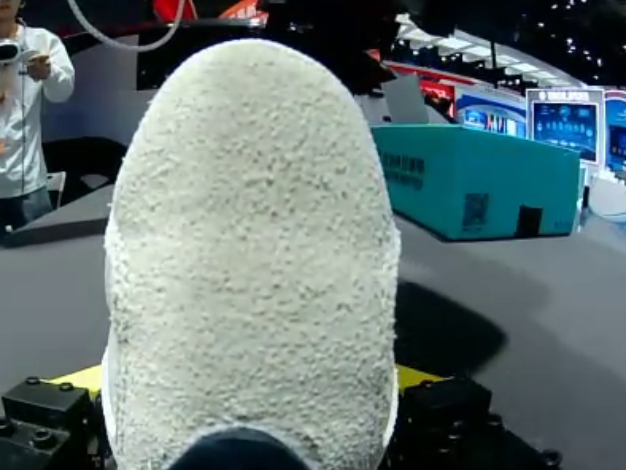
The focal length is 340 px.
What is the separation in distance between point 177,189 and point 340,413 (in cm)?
5.7

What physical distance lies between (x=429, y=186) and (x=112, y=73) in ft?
8.457

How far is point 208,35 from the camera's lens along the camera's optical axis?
2.197 meters

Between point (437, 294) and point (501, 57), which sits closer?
point (437, 294)

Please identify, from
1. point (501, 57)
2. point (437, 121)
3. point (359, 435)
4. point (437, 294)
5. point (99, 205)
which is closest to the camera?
point (359, 435)

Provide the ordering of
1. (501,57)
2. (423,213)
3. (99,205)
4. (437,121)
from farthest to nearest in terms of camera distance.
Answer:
1. (501,57)
2. (437,121)
3. (99,205)
4. (423,213)

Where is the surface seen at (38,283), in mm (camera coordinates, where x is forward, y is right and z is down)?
(227, -242, 44)

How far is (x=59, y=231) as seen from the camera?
384 millimetres

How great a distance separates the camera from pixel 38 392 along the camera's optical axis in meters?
0.058

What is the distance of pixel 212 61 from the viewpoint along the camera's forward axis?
67mm

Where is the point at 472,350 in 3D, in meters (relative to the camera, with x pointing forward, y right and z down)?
(0.186, 0.103, 0.069)

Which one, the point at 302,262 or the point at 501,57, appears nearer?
the point at 302,262

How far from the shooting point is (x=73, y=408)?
5.8 centimetres

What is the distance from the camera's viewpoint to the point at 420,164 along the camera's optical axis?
0.457m

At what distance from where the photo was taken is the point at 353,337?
6.6cm

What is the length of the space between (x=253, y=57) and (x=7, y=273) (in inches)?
13.53

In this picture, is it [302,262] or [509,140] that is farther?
[509,140]

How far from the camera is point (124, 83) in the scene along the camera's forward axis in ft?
6.832

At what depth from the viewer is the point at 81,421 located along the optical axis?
0.197 ft

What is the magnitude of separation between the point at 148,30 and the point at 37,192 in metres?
1.877

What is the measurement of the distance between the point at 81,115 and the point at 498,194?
2733mm

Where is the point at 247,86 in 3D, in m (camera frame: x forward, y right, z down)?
(0.066, -0.013, -0.032)

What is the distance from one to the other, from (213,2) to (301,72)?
6.233 m
